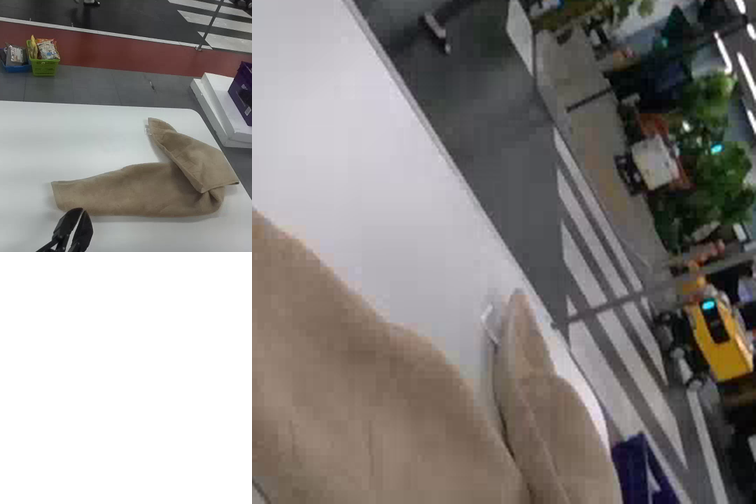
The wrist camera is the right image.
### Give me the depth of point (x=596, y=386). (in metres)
4.269

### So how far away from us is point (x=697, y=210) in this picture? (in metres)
11.181

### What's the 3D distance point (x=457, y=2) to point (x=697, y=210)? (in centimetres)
712.6

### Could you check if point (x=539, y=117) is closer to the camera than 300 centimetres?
No

